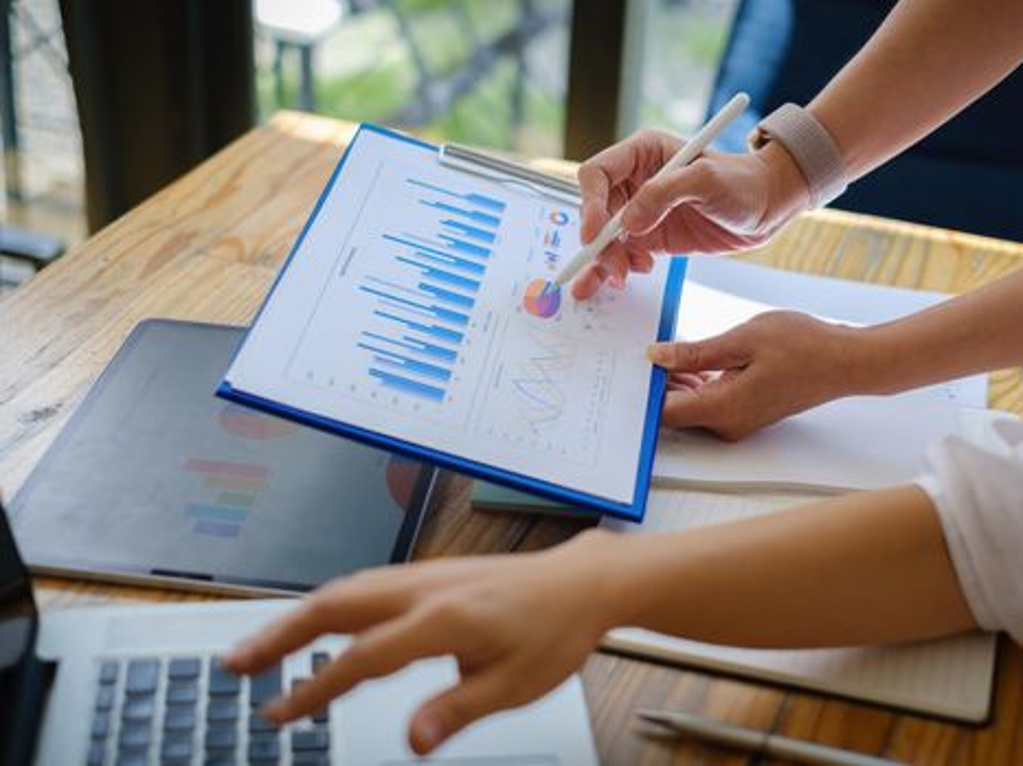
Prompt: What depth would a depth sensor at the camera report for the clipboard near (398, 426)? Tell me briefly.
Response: That's 99.8cm.

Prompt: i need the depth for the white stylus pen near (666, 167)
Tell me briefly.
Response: It's 118.8cm away.

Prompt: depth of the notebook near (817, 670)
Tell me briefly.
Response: The depth is 95.6cm.

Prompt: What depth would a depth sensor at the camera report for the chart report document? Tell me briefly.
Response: Its depth is about 107.4cm.

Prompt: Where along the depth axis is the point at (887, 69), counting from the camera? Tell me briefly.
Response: Around 124.7cm.

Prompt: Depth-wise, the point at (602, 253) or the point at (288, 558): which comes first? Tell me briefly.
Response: The point at (288, 558) is closest.

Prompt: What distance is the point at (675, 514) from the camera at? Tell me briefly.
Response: Maybe 105.2cm.

